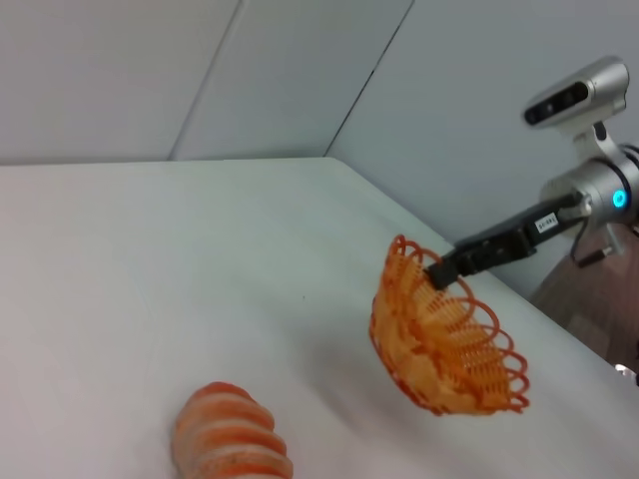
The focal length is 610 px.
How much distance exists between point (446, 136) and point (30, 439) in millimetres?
734

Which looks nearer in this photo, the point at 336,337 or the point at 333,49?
the point at 336,337

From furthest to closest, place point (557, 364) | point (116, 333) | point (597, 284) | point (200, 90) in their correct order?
point (597, 284) → point (557, 364) → point (200, 90) → point (116, 333)

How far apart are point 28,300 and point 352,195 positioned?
0.563m

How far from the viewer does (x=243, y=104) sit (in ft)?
2.288

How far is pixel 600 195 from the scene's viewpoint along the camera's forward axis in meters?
0.422

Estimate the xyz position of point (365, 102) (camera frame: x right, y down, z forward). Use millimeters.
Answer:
(83, -220, 954)

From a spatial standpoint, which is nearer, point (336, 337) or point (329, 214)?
point (336, 337)

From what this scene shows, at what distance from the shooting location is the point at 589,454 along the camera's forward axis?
591mm

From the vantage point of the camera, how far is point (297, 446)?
0.397 m

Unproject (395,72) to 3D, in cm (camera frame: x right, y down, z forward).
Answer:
(12.5, -25.7, 92.0)

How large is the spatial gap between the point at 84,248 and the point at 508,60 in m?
0.635

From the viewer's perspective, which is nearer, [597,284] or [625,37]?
[625,37]

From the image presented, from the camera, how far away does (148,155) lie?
2.050ft

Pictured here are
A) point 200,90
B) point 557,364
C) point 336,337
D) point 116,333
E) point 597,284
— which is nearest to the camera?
point 116,333

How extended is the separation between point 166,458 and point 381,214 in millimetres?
592

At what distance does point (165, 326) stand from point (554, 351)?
0.537 meters

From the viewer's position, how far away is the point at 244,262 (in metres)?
0.559

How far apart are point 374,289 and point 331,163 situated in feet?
1.187

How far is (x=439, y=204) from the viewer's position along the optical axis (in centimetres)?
93.1

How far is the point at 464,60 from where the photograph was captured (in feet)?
2.847

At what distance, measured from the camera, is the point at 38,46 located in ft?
1.446

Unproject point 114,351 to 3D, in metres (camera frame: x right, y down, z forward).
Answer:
(-0.124, 0.069, 0.384)
